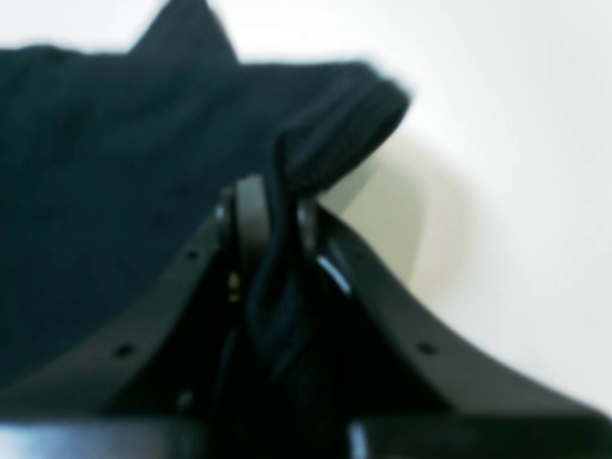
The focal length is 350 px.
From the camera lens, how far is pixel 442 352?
58 millimetres

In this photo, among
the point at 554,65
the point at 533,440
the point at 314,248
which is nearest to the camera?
the point at 533,440

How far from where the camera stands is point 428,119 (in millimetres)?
137

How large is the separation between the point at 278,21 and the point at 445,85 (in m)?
0.09

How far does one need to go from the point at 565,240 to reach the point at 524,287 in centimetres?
1.9

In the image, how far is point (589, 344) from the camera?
4.04 inches

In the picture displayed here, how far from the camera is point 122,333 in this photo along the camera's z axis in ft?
0.19

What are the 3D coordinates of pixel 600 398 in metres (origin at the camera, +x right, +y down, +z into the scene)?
(0.079, 0.045, 0.099)

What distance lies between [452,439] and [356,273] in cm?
4.0

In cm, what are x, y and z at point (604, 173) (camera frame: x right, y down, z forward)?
(9.2, -1.7, 11.5)

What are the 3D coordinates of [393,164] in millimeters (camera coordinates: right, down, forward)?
(32, -25, 134)

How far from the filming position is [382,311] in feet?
0.22

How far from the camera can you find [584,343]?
0.10 m

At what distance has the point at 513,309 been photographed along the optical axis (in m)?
0.11

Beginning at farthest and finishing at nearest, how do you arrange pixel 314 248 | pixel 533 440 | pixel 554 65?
pixel 554 65
pixel 314 248
pixel 533 440

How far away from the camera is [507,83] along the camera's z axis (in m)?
0.13

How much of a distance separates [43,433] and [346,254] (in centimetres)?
6.3

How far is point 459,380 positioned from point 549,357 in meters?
0.07

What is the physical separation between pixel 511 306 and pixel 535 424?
0.08 metres

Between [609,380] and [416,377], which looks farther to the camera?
[609,380]

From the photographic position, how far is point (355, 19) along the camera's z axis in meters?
0.16

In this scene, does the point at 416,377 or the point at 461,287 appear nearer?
the point at 416,377

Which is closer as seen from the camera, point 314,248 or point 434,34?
point 314,248
